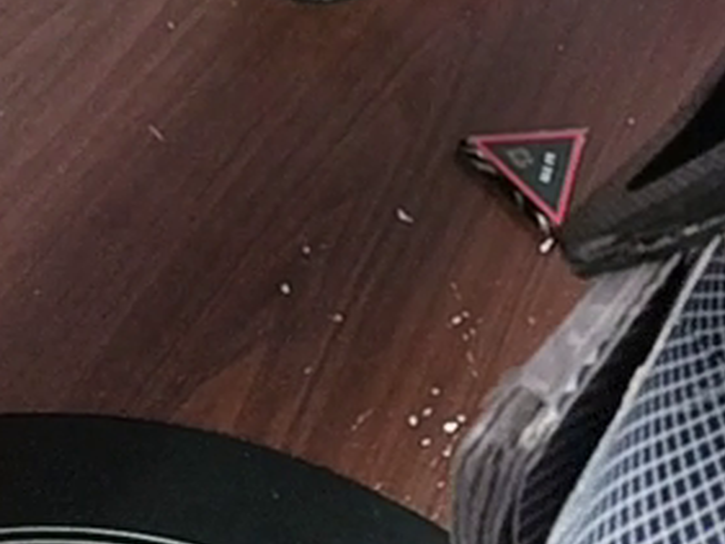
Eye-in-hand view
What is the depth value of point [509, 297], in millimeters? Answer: about 385 mm
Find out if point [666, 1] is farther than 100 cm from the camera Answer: no
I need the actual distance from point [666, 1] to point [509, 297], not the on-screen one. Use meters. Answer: about 0.251 m
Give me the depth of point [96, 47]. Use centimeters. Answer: about 42.1 cm
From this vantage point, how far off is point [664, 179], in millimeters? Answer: about 132 mm
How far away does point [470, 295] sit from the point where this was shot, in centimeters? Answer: about 38.4 cm
